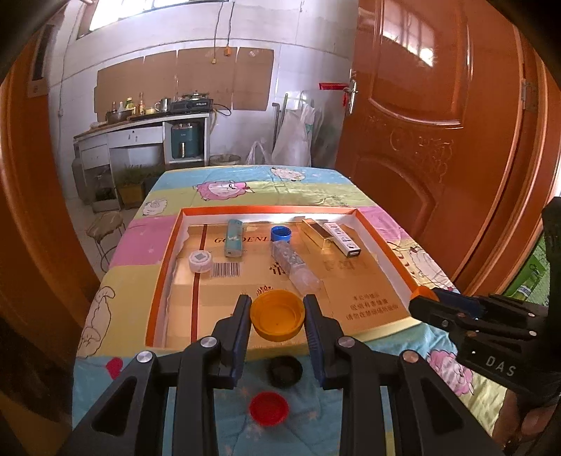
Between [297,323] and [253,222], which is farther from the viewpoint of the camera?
[253,222]

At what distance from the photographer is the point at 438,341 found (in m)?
0.194

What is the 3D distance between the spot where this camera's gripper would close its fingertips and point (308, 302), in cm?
2.6

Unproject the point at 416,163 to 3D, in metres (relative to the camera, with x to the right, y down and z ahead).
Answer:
(0.461, -0.274, 0.578)

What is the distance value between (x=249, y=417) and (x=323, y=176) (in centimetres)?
58.5

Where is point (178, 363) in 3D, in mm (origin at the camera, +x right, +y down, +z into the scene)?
(-39, 46, 69)

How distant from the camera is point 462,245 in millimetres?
449

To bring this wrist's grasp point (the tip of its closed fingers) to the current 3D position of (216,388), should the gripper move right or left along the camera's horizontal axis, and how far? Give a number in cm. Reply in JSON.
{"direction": "left", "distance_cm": 2.4}

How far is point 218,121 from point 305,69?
0.991 m

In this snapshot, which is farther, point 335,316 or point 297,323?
point 335,316

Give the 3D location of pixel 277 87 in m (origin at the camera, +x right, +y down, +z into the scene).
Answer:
(-0.015, -1.482, 1.634)

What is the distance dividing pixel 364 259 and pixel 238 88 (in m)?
1.985

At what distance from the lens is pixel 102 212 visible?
145.0 centimetres

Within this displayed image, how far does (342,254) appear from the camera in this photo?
0.995ft

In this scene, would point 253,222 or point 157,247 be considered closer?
point 157,247

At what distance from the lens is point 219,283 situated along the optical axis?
232 millimetres

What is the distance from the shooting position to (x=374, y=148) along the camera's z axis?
2.527 ft

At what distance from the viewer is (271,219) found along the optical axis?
34.8 centimetres

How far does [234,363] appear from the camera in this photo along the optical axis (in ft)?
0.236

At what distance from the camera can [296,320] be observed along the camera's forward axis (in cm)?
11.4

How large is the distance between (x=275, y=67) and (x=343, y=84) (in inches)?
28.00

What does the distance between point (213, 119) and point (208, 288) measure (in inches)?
75.48

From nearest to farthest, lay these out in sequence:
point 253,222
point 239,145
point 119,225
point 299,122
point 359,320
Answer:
point 359,320, point 253,222, point 119,225, point 299,122, point 239,145

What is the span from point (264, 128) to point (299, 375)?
6.808 ft

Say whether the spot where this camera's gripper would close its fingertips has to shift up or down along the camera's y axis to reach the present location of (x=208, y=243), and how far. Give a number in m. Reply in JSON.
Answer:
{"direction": "up", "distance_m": 0.038}

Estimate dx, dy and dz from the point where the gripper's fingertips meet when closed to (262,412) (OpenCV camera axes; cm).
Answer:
(-1.2, 9.8, 0.3)

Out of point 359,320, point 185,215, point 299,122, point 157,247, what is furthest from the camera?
point 299,122
